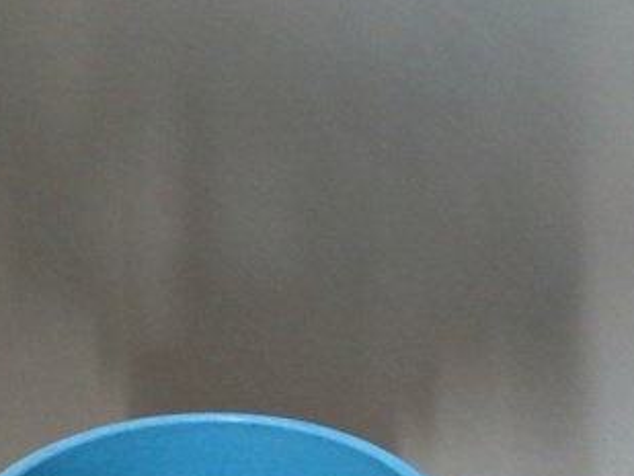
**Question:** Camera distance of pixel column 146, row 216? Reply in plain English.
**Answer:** In camera coordinates, pixel column 146, row 216 has a depth of 8.2 inches.

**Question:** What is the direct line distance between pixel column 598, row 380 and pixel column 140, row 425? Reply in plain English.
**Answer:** As the crow flies, pixel column 598, row 380 to pixel column 140, row 425 is 4.2 inches.

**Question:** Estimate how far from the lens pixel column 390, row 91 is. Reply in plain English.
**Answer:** Relative to the camera, pixel column 390, row 91 sits at a depth of 7.9 inches.

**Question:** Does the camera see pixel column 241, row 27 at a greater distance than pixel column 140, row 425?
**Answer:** yes

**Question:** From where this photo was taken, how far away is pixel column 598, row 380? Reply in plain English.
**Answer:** Pixel column 598, row 380 has a depth from the camera of 7.4 inches.

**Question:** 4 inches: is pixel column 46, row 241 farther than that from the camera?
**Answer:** yes

